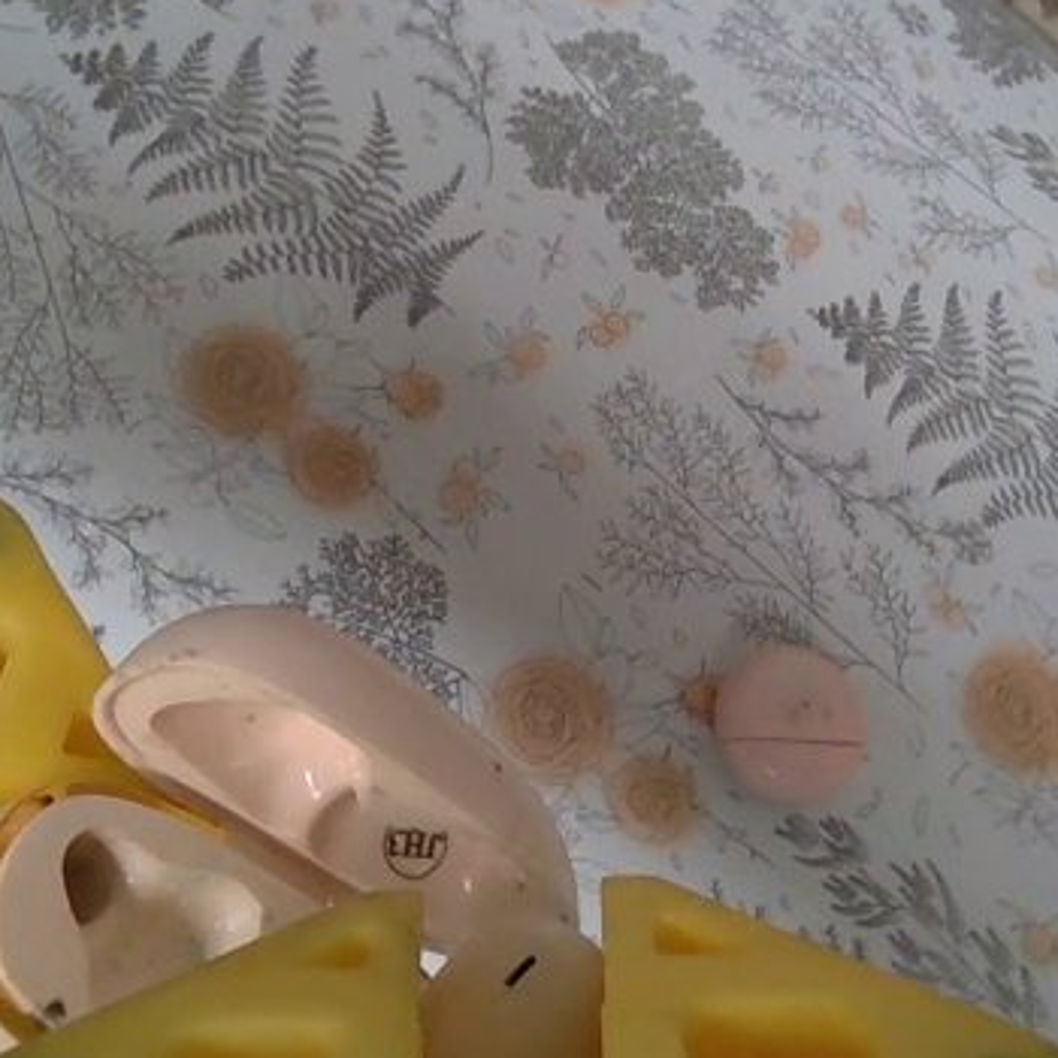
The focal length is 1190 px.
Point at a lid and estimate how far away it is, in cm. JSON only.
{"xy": [255, 714], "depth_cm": 10.0}
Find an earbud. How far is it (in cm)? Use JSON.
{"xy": [512, 1017], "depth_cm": 8.5}
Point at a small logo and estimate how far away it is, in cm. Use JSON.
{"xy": [415, 850], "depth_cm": 10.9}
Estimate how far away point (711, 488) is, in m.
0.416
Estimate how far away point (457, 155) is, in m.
0.441
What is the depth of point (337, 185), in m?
0.423
